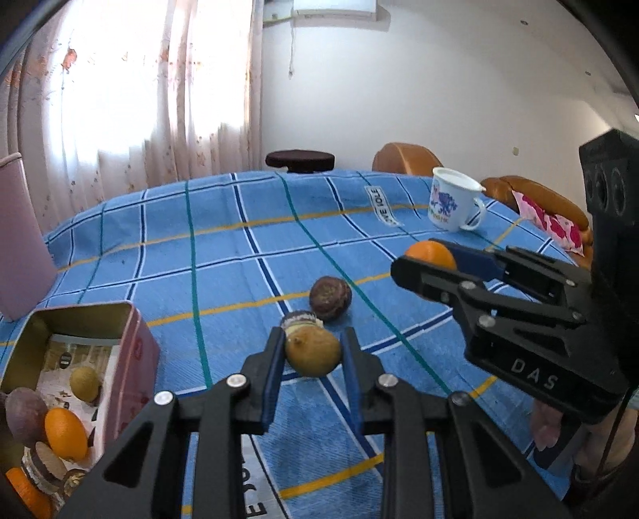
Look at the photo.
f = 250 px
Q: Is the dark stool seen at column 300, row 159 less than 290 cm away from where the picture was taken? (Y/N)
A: Y.
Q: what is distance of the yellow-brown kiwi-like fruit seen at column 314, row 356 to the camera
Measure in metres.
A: 0.11 m.
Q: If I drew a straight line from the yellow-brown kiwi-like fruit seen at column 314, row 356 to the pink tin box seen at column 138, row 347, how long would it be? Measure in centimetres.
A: 12 cm.
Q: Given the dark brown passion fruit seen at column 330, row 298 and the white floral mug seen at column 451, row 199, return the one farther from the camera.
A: The white floral mug.
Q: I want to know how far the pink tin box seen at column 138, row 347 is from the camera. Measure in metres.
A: 0.13 m.
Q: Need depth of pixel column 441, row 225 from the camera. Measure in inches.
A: 16 in.
